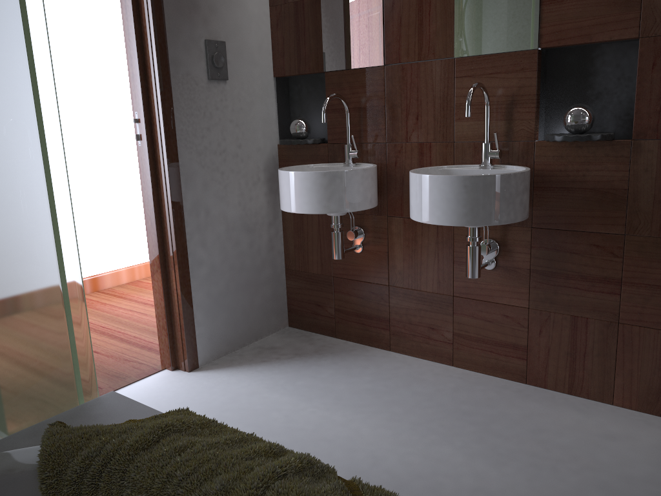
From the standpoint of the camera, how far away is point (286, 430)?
201 cm

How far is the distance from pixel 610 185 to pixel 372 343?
49.8 inches

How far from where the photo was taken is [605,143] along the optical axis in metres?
1.93

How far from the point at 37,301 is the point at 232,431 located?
1.66ft

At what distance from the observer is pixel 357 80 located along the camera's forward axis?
247cm

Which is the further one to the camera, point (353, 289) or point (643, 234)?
point (353, 289)

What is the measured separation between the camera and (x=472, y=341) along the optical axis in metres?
2.38

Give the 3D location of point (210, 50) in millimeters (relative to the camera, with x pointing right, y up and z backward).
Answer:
(-510, 838, -2426)

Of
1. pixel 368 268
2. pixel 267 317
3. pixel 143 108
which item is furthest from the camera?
pixel 267 317

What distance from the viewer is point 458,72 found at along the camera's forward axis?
2195 millimetres

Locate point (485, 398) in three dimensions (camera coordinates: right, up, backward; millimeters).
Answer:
(588, -574, -2178)

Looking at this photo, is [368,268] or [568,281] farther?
[368,268]

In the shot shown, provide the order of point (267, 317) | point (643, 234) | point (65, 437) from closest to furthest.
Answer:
point (65, 437) → point (643, 234) → point (267, 317)

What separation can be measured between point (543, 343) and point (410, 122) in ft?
3.35

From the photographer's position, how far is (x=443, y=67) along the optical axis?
7.30 feet

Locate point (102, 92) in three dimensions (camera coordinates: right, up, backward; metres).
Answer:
(-1.50, 1.02, -3.75)

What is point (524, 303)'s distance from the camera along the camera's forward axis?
2.22 meters

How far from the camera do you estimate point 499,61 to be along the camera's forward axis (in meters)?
2.09

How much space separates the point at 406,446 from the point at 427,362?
2.22ft

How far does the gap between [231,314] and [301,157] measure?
2.69 ft

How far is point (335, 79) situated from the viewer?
2.54 m

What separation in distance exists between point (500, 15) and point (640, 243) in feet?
3.06
